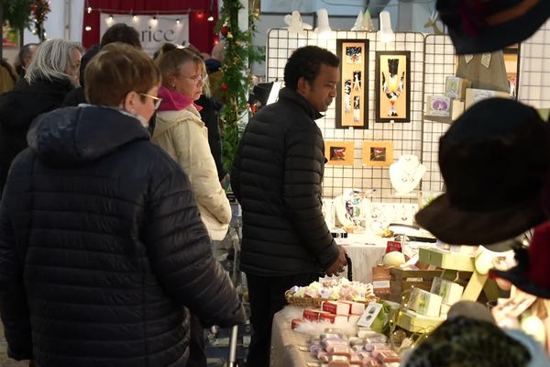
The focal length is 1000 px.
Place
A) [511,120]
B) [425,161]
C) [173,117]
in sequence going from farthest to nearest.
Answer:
[425,161] → [173,117] → [511,120]

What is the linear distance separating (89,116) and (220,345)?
2.73 meters

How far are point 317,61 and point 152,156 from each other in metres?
1.76

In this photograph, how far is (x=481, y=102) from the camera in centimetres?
114

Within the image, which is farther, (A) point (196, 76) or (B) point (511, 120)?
(A) point (196, 76)

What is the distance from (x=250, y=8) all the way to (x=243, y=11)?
0.31 metres

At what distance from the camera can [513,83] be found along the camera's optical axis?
17.2ft

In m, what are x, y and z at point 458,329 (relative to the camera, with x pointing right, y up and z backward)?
(0.21, -0.16, -1.12)

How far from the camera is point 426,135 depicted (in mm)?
6031

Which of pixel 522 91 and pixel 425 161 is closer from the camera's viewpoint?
pixel 522 91

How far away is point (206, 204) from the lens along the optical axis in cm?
394

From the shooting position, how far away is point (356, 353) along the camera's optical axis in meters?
3.13

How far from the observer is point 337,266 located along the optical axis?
436 cm

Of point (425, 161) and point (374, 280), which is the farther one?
point (425, 161)

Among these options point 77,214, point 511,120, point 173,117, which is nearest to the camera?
point 511,120

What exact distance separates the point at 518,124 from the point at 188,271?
1.68 metres

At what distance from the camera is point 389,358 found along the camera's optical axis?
303 centimetres

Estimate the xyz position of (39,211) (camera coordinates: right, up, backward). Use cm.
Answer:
(-64, -8, -272)

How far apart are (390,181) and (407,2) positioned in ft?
19.8

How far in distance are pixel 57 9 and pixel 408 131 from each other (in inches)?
367

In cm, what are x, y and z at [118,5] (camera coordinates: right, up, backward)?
(-280, 318, -1791)

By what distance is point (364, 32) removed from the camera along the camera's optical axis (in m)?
6.01

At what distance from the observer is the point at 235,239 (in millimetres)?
5703
